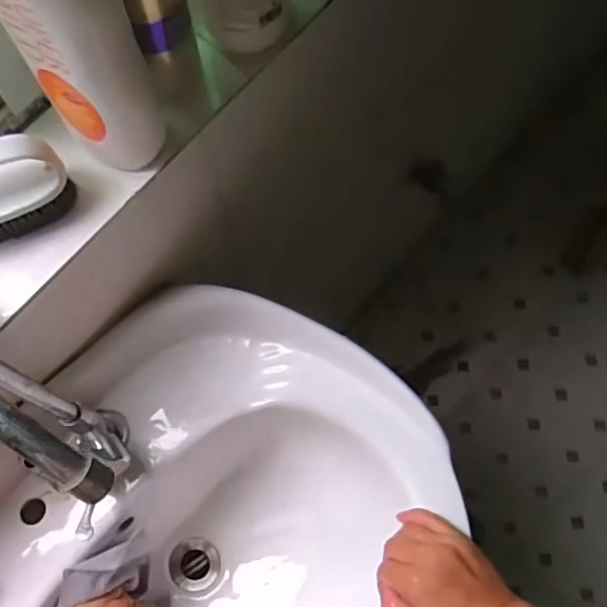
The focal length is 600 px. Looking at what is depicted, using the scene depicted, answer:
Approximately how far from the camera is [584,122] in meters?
1.345

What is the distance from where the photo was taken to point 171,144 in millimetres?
506

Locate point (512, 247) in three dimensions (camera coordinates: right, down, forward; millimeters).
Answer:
(478, -112, 1466)

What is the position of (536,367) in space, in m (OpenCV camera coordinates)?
(0.515, 0.151, 1.362)

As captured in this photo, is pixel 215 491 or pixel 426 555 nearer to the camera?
pixel 426 555

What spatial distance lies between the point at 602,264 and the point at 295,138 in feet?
2.480

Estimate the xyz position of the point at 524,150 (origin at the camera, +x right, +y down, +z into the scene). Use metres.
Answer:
(0.470, -0.309, 1.409)

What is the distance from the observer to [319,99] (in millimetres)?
1178

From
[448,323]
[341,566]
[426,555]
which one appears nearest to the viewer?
[426,555]

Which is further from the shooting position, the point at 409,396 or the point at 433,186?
the point at 433,186

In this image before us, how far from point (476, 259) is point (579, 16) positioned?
48.2cm

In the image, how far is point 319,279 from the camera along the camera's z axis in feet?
4.255

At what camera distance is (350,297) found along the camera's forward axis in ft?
4.327

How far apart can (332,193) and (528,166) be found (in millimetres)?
467

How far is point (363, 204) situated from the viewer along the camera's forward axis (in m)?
1.265

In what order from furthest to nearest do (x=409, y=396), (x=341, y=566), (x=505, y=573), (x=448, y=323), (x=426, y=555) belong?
(x=448, y=323) > (x=505, y=573) > (x=341, y=566) > (x=409, y=396) > (x=426, y=555)

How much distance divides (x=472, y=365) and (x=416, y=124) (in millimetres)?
515

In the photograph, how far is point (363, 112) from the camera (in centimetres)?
119.5

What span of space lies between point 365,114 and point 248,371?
0.726m

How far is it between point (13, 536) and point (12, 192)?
315 mm

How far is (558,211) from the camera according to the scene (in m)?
1.420

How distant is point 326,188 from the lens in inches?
49.06

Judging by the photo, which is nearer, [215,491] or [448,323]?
[215,491]
